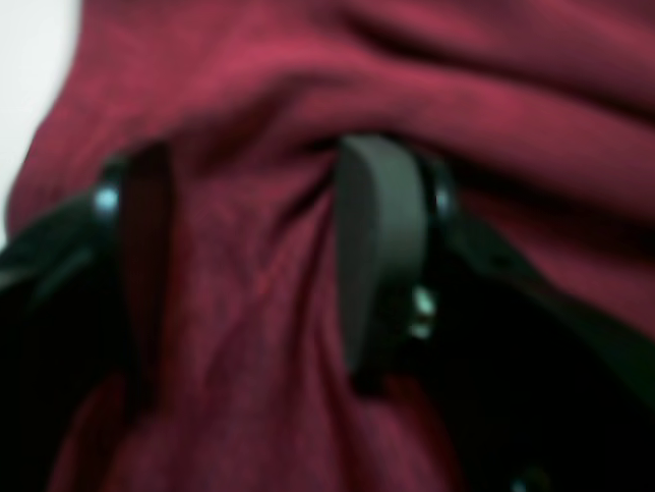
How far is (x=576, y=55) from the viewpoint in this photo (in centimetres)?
12.9

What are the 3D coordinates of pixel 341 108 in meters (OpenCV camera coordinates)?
(0.003, -0.031, 0.125)

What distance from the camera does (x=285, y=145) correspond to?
0.409 ft

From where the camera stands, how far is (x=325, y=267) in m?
0.12

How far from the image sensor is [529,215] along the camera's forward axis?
0.12m

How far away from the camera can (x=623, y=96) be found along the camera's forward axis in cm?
12.9

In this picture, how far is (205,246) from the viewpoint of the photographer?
0.388 feet

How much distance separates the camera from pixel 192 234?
0.390 feet

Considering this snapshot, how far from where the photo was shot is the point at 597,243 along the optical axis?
124mm

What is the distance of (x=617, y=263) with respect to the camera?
0.12m

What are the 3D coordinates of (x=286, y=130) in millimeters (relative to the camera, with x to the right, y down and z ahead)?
(-10, -26, 124)
